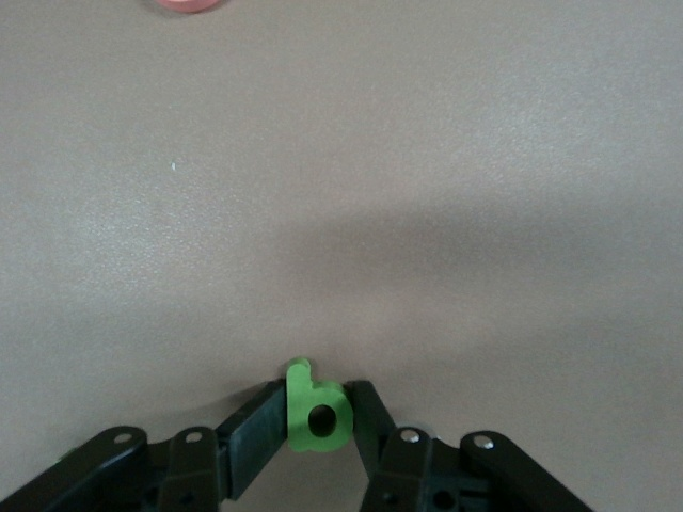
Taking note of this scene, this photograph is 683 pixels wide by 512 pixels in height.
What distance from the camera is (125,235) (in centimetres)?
15.0

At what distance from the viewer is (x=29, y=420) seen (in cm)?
15.3

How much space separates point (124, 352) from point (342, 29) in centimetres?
14.2

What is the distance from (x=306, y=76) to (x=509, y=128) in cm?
7.6

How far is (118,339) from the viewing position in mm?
152

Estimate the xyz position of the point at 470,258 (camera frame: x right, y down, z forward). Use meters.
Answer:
(0.047, -0.001, 0.154)

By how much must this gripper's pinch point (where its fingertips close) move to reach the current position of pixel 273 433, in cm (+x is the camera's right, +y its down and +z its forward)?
(-1.4, -0.4, -2.5)

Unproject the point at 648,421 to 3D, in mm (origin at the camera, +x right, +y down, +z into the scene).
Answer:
(119, 63, 160)

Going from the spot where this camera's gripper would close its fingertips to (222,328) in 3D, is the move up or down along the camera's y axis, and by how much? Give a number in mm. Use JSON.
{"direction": "up", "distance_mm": 37}

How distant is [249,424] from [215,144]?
0.10 m

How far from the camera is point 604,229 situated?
0.509ft

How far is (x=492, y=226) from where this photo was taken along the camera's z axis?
0.15 m

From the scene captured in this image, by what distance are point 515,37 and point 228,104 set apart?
107mm

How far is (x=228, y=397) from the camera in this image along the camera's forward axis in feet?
0.51

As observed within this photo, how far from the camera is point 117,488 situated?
0.313 ft

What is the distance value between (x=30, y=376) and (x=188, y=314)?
0.207ft

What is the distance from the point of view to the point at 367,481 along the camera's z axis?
0.09 metres

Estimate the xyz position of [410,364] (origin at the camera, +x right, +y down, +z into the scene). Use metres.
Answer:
(0.025, 0.039, 0.156)

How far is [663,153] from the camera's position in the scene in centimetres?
15.4

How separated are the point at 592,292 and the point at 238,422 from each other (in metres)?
0.14

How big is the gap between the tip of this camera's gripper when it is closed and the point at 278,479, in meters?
0.03

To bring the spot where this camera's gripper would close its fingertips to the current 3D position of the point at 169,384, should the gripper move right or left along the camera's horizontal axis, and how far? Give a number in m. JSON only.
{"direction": "left", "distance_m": 0.055}
